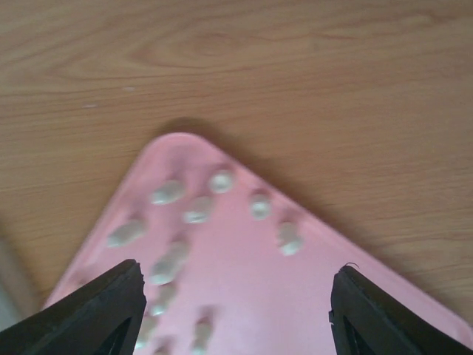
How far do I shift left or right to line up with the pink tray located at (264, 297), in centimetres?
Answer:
Roughly 2 cm to the right for the pink tray located at (264, 297).
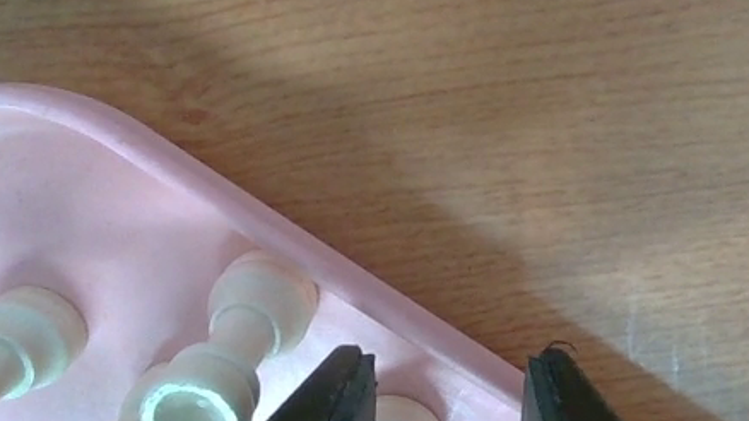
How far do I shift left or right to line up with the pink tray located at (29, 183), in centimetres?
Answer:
Roughly 7 cm to the left for the pink tray located at (29, 183).
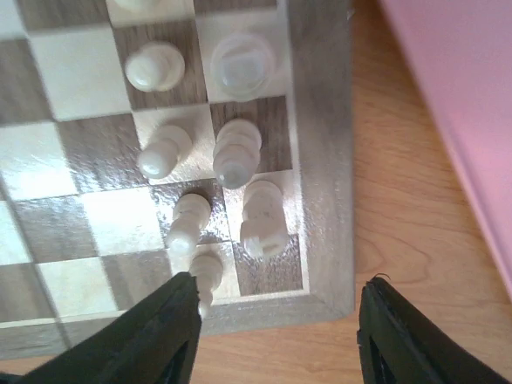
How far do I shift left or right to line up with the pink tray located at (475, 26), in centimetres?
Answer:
Roughly 8 cm to the right for the pink tray located at (475, 26).
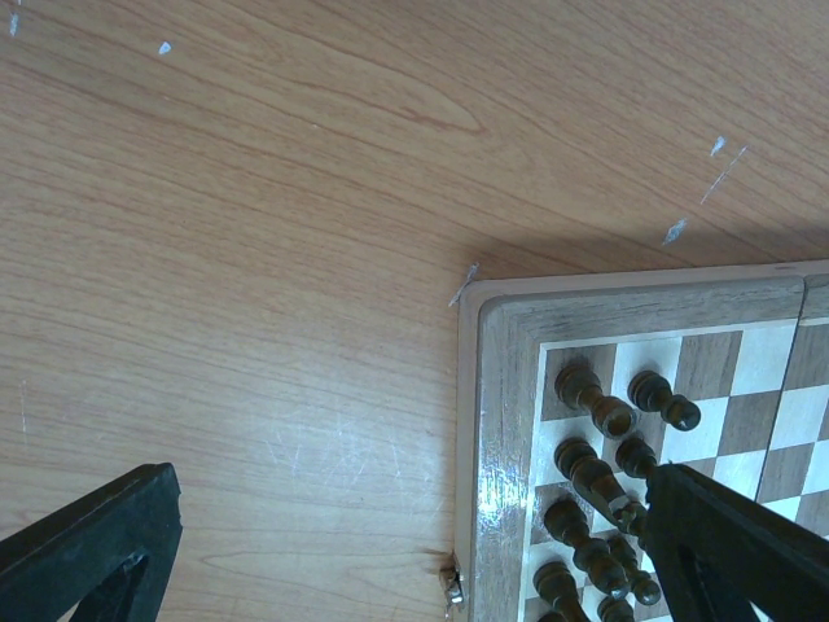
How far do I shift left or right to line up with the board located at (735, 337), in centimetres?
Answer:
Roughly 13 cm to the right for the board located at (735, 337).
